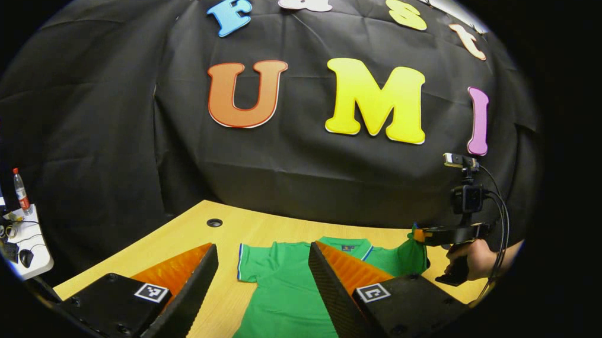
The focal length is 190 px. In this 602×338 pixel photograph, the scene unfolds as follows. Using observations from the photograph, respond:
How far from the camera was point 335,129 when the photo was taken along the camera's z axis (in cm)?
57.5

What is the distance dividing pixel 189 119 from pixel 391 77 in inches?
29.17

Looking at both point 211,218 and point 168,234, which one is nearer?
point 168,234

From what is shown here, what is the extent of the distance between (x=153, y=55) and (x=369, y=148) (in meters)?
0.937

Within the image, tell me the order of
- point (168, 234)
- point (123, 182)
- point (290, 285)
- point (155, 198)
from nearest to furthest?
point (290, 285) < point (168, 234) < point (123, 182) < point (155, 198)

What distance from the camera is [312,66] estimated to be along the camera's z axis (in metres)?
0.548

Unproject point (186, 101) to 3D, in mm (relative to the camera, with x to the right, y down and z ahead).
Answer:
(-424, -300, 584)

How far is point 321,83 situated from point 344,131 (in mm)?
189

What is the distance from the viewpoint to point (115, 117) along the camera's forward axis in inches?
16.04

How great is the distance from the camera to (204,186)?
2.237 ft

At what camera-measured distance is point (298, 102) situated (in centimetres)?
57.8

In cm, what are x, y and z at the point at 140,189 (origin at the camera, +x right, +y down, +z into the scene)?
(-63.6, 9.3, 55.5)

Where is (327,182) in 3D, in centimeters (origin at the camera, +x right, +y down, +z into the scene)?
(8.8, 5.0, 61.5)

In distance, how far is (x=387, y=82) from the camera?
0.513 m

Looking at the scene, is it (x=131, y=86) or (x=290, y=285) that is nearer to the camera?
(x=290, y=285)

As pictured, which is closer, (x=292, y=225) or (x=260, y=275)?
(x=260, y=275)

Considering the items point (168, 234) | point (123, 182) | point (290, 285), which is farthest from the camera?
point (123, 182)

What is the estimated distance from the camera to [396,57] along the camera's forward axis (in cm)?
48.5

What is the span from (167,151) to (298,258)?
0.670m

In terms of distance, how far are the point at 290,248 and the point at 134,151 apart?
685mm

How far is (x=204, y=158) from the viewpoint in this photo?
0.648m

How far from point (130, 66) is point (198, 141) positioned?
0.480 metres

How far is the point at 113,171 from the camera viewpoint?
0.436 metres
